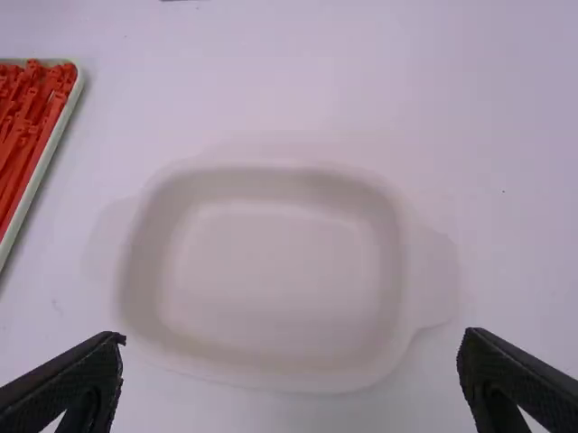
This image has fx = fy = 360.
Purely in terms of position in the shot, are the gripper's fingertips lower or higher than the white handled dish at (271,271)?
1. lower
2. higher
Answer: 1.
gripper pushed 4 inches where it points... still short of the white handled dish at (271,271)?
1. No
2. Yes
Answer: 2.
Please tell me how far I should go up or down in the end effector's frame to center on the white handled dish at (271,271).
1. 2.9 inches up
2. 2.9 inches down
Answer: 2.
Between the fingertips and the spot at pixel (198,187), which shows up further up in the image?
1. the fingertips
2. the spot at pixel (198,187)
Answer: 2.
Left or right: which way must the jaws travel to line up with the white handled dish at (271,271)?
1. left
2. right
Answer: 1.
